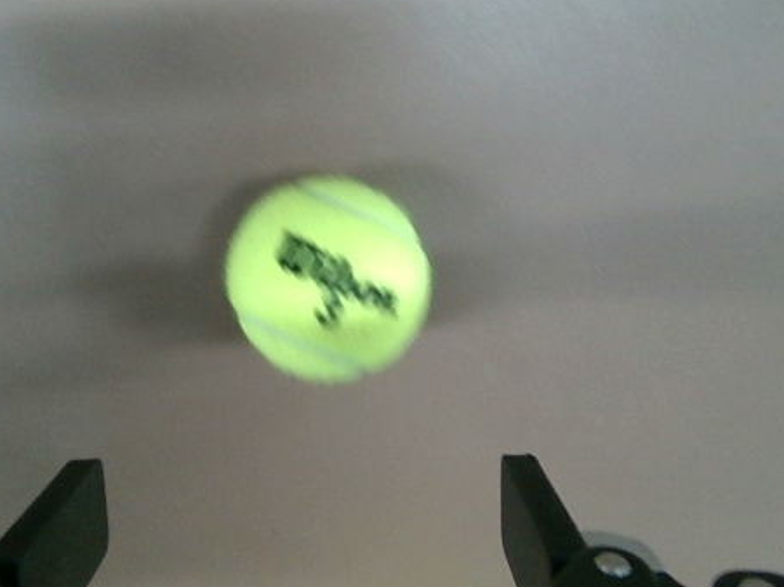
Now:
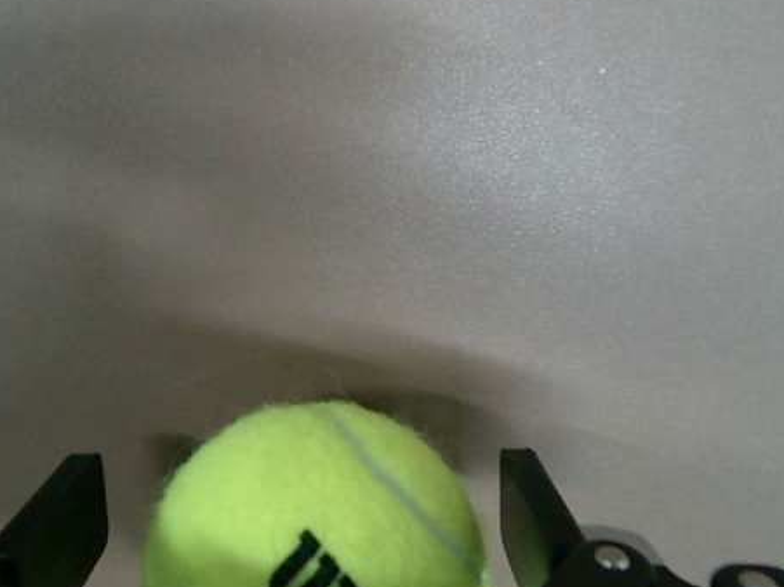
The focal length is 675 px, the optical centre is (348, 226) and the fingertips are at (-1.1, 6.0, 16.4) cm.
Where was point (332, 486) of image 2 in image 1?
[301, 214]
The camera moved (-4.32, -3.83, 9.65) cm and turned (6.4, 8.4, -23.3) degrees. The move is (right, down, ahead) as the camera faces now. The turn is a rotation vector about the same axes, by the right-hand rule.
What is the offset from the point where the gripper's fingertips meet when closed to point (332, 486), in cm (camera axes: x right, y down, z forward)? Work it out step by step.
Same point in image 1: (301, 214)
Lens distortion: small
Corrected for the turn = (301, 214) rotated by (-6.4, -8.4, 23.3) degrees = (196, 250)
Disparity in y = 250 - 486 = -236 px
Pixels from centre = 250 - 226 = 24 px
Depth = (focal length * move down - pixels from centre * move ahead) / disparity = (675 * (-3.83) - 24 * 9.65) / (-236) = (-2585.25 - 231.6) / (-236) = -2816.85 / (-236) = 11.9 cm
Right of the camera = (x - centre x) * depth / focal length = (332 - 348) * 11.9 / 675 = -0.3 cm
Down from the camera = (y - centre y) * depth / focal length = (486 - 226) * 11.9 / 675 = 4.6 cm
From the fingertips = (right, down, depth) - fingertips = (-0.3, 4.6, 11.9) - (-1.1, 6.0, 16.4) = (0.8, -1.4, -4.5) cm
Would the fingertips close on that exact spot? no
